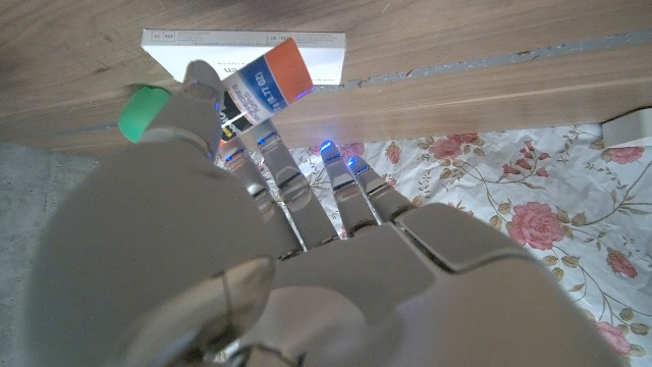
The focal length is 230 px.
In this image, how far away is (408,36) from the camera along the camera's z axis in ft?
0.70

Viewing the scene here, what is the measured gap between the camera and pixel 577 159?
0.42 m

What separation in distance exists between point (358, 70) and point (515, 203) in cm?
38.1

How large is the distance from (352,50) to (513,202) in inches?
15.86

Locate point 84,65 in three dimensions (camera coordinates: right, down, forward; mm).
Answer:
(-270, -129, 261)

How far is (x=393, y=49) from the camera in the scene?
0.762 feet

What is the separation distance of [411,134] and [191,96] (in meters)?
0.47

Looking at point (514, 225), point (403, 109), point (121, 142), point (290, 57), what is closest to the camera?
point (290, 57)

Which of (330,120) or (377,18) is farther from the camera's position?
(330,120)

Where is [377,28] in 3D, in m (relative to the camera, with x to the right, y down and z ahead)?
(0.051, -0.132, 0.204)

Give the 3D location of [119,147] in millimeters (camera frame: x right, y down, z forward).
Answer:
(-527, -100, 598)

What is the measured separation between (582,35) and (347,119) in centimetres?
27.7

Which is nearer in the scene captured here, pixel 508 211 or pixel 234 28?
pixel 234 28

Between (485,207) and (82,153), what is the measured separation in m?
1.05

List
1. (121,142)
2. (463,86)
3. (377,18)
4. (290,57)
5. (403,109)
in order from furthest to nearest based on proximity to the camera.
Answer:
(121,142)
(403,109)
(463,86)
(377,18)
(290,57)

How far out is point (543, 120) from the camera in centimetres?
40.7

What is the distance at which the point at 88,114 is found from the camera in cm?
39.4

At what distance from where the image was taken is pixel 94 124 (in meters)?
0.44

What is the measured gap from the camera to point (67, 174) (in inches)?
26.96

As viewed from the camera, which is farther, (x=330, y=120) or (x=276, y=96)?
(x=330, y=120)

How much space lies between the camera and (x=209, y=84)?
0.334 ft

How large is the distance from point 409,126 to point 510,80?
17.1 centimetres

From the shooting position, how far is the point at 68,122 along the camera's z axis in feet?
1.42
